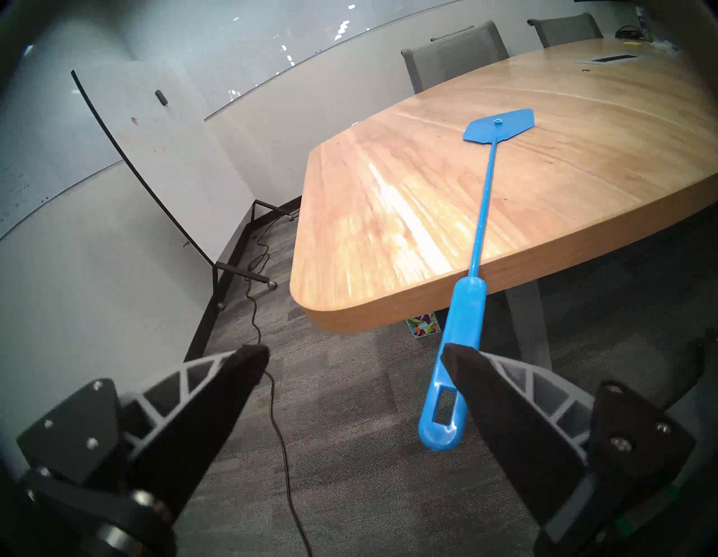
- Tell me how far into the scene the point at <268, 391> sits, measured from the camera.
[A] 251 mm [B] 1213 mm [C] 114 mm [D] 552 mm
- [B]
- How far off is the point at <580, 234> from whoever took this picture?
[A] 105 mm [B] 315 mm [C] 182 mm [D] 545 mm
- [C]
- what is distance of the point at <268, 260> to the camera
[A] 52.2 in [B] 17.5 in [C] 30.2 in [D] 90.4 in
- [D]
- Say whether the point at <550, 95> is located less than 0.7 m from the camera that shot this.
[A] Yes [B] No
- [A]
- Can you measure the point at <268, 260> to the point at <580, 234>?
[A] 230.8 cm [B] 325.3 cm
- [A]
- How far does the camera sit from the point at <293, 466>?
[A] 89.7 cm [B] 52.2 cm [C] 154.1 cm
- [A]
